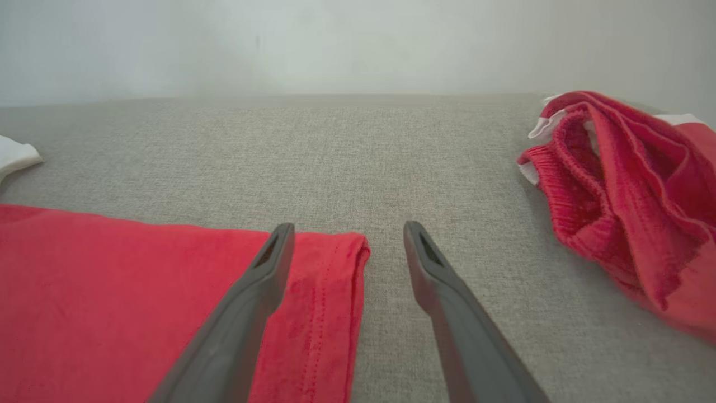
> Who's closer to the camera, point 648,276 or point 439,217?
Point 648,276 is the nearer one.
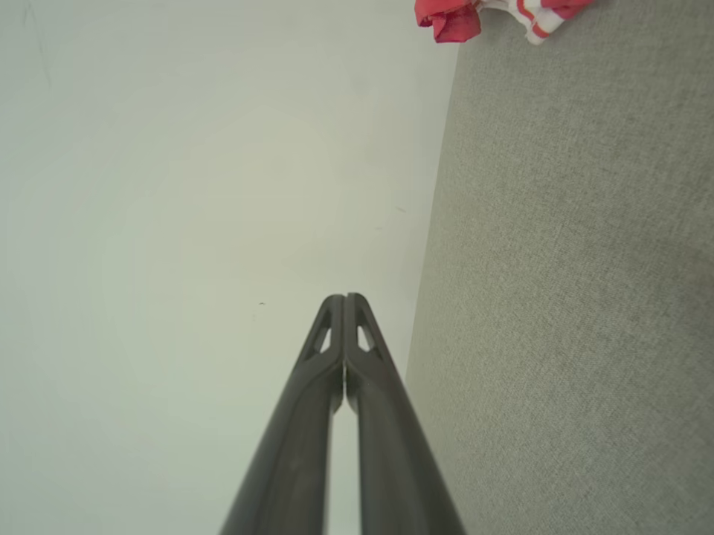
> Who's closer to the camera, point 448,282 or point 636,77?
Point 636,77 is the nearer one.
